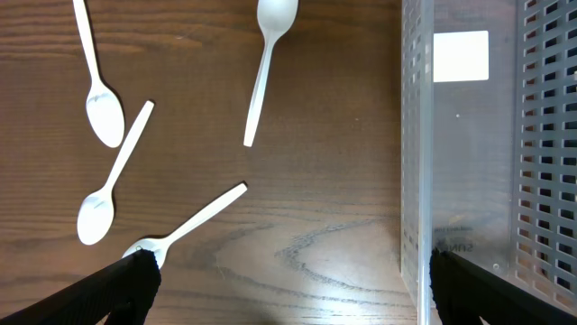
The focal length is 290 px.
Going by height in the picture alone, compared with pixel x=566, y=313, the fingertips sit higher.
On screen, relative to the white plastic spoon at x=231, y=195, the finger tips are lower.
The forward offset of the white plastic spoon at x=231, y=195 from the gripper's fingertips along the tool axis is 181 millimetres.
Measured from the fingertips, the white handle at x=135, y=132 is 267 millimetres away.
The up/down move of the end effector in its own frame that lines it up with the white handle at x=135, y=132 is 31 millimetres down.
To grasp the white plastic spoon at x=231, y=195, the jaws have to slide left.
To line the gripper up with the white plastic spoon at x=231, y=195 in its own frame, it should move 60 millimetres to the left and 87 millimetres down.
